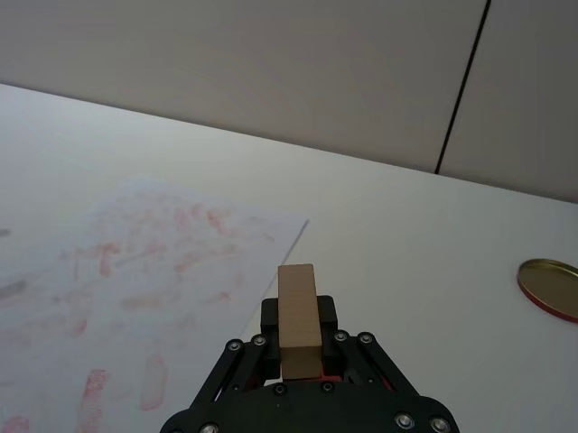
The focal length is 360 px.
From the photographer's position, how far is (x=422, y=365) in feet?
0.76

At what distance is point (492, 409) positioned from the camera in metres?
0.21

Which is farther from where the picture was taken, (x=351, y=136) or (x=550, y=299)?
(x=351, y=136)

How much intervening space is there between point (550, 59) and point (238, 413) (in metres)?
0.41

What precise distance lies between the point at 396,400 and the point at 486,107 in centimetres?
37.1

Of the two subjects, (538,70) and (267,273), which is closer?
(267,273)

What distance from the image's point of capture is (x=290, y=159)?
1.462ft

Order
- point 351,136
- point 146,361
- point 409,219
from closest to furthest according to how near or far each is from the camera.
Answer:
1. point 146,361
2. point 409,219
3. point 351,136

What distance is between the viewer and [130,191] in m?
0.38

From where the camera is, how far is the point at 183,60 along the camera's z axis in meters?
0.48

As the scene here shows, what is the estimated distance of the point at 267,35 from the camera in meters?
0.42

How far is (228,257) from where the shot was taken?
306mm

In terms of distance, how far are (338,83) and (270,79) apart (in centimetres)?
8.8

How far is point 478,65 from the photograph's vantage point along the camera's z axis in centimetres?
35.9

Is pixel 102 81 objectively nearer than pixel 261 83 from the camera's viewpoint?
No

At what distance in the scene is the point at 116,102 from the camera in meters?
0.56

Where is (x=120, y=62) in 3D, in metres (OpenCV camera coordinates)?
(-0.244, -0.226, 0.517)

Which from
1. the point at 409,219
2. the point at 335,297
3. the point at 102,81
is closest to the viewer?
the point at 335,297

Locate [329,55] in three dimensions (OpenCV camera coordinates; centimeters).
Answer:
(4.8, -18.6, 40.7)

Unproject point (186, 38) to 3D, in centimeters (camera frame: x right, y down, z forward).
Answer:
(-13.1, -23.3, 46.0)

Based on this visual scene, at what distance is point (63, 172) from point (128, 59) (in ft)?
0.68

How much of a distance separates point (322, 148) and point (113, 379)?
35.9 cm

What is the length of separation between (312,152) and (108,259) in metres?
0.27
